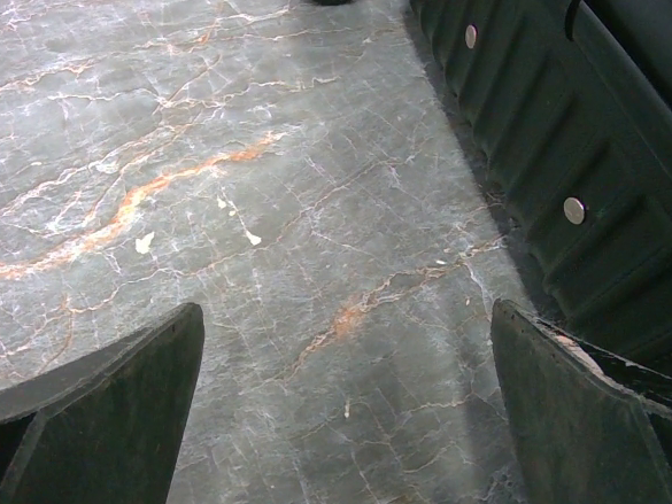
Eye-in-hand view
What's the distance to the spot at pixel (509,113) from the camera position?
193 millimeters
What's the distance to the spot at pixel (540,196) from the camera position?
184 millimeters
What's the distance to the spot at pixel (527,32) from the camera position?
169 millimeters
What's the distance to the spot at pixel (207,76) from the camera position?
273 millimeters
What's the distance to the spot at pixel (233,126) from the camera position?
256 millimeters
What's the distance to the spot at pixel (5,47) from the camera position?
272 millimeters
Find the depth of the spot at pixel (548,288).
192 millimeters
